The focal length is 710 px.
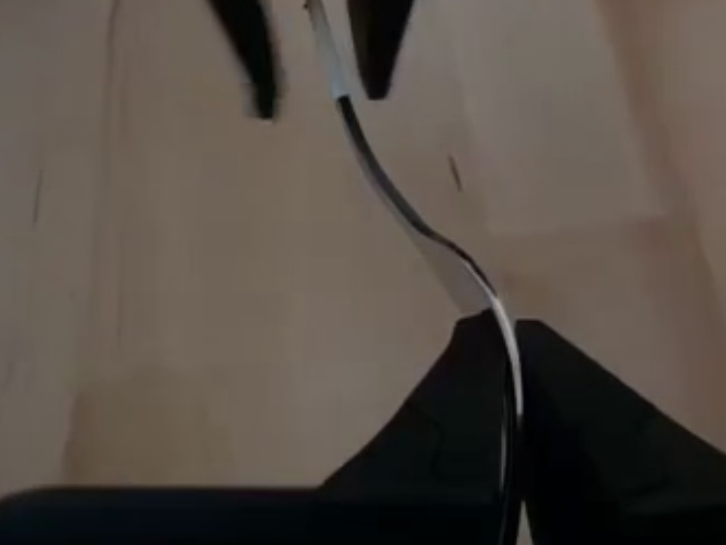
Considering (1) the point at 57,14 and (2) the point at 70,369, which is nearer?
(2) the point at 70,369

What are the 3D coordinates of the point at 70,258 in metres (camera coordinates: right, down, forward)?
(-0.066, -0.003, 0.170)

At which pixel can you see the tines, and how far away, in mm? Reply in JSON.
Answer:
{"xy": [509, 345], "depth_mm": 94}

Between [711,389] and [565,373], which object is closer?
[565,373]

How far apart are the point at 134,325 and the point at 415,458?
11.1cm

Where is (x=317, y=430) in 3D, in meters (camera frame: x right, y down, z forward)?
(-0.009, 0.032, 0.146)

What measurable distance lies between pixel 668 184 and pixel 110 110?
140 millimetres

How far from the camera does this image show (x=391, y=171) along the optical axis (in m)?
0.168

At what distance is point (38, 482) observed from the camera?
0.149 m

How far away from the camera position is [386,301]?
155 mm

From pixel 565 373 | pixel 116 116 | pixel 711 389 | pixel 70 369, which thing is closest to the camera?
pixel 565 373

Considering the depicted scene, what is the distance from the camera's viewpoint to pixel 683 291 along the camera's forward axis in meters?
0.147

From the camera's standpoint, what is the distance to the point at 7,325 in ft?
0.541

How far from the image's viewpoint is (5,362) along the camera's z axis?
0.161m

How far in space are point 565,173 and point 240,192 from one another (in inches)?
3.03

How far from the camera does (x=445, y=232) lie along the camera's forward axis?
0.160m

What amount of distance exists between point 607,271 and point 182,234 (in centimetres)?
9.7

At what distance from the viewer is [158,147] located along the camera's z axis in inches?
7.08
